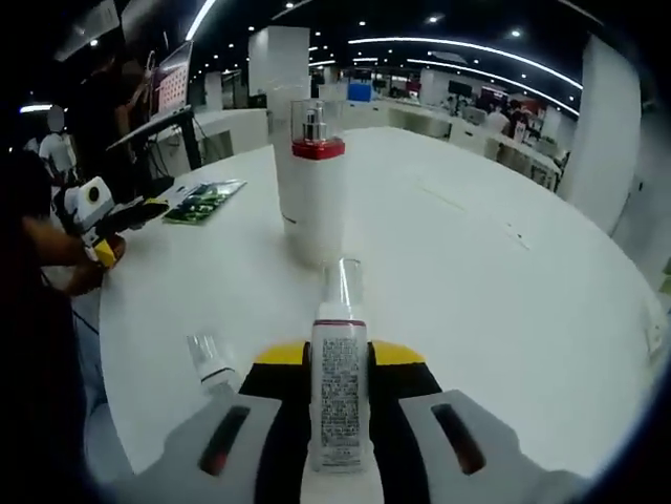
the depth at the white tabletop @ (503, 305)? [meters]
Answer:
0.201
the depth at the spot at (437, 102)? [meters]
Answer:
4.162
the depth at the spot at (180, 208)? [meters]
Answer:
0.337
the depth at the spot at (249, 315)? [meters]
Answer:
0.193
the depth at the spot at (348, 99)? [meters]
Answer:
2.615
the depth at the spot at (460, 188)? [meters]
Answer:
0.437
